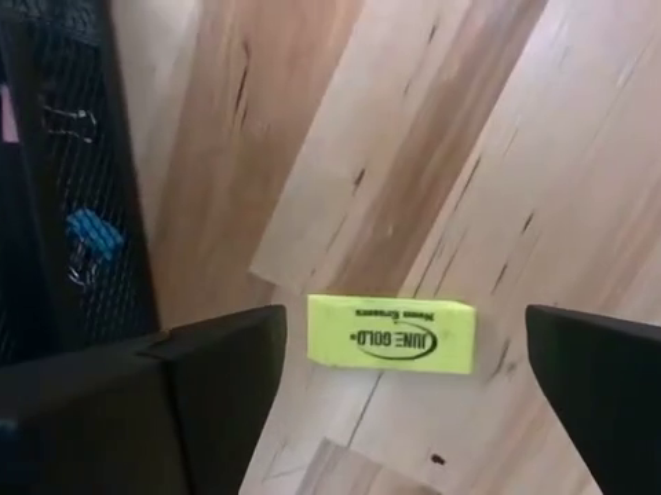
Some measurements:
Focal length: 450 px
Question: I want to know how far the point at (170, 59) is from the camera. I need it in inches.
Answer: Close to 5.4 inches.

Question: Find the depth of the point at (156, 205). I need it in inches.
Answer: It's roughly 5.7 inches from the lens.

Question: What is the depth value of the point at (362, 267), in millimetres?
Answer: Its depth is about 138 millimetres.

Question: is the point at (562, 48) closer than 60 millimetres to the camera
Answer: No

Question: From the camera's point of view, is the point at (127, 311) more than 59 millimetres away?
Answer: Yes

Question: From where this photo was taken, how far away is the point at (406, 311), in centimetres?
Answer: Approximately 13.4 centimetres.

